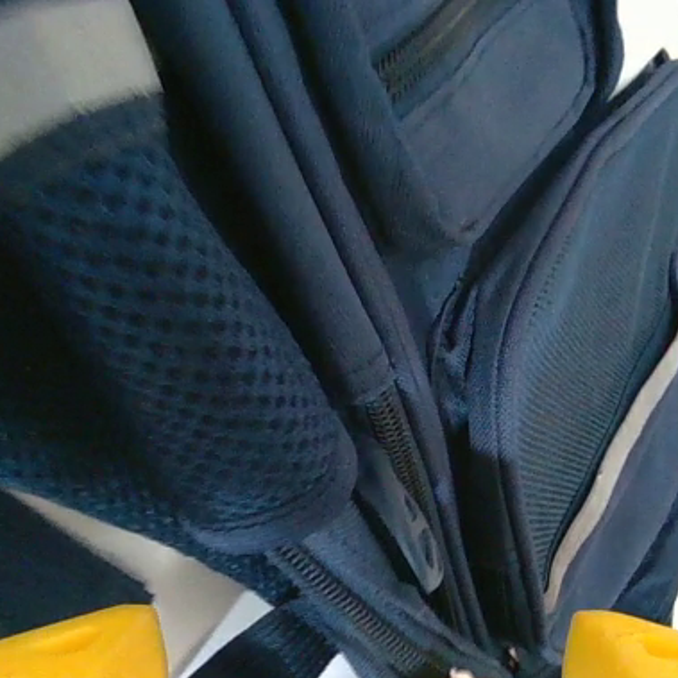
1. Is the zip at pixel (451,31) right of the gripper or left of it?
Right.
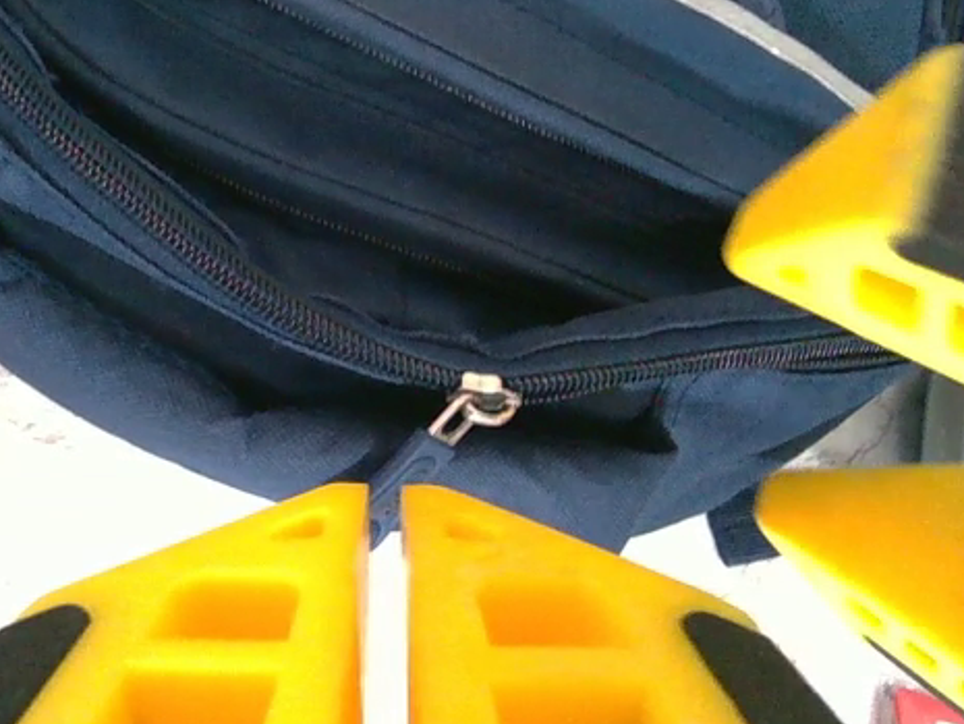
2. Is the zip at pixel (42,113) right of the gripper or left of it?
Left.
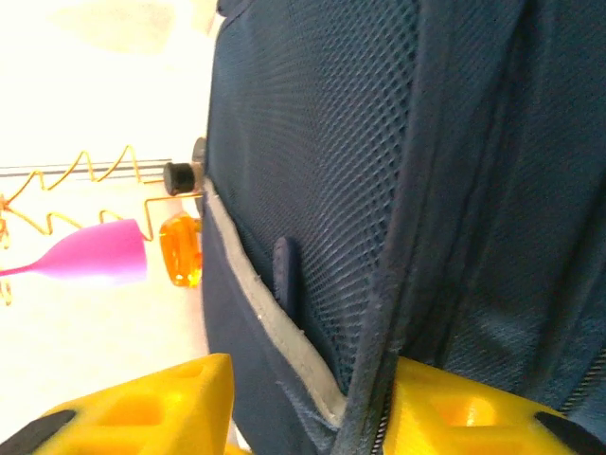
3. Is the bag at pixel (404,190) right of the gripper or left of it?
Right.
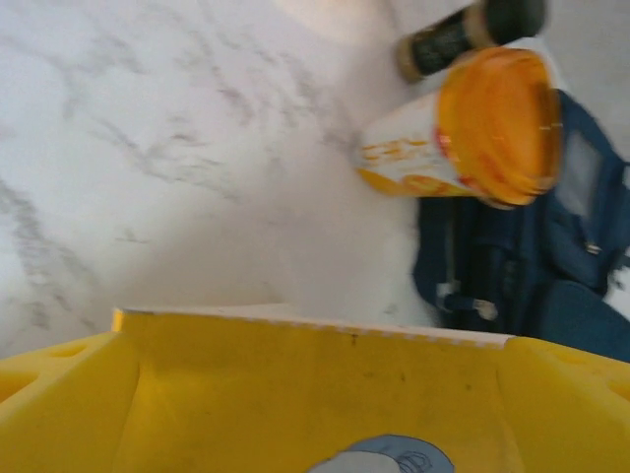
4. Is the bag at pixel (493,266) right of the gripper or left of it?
Right.
